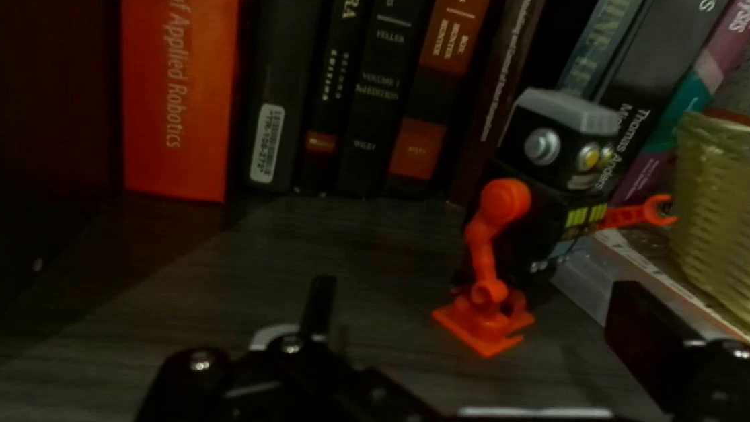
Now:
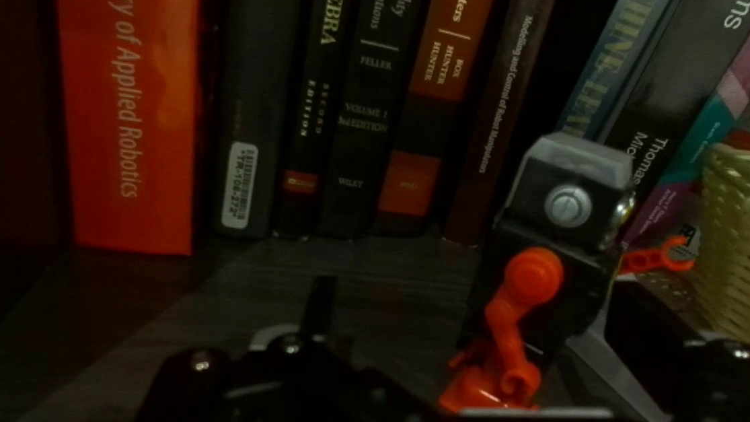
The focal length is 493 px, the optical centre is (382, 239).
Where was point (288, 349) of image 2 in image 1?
on the gripper
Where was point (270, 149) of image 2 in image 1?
[295, 111]
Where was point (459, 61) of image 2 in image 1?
[464, 38]
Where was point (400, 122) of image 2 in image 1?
[410, 91]
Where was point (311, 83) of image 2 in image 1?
[333, 52]
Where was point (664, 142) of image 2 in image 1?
[646, 113]
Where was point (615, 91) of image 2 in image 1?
[603, 67]
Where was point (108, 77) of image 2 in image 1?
[161, 39]
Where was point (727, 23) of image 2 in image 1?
[702, 6]
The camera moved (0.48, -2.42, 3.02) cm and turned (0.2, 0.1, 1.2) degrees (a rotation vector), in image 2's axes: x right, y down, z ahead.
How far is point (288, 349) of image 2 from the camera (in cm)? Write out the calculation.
Same point in image 1: it moves with the camera, so can't triangulate
Depth by eye ~ 11.1 cm
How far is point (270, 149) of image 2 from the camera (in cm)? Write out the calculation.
Same point in image 1: (295, 111)
Lens distortion: small
Without the rotation = (295, 111) rotated by (-0.2, -0.1, -1.2) degrees = (292, 115)
Shift in y = 115 - 149 = -34 px
Pixels from centre = 115 - 239 = -124 px
Depth = (focal length * move down - pixels from centre * move ahead) / shift = (493 * (-2.42) - (-124) * 3.02) / (-34) = (-1193.06 - (-374.48)) / (-34) = -818.58 / (-34) = 24.1 cm
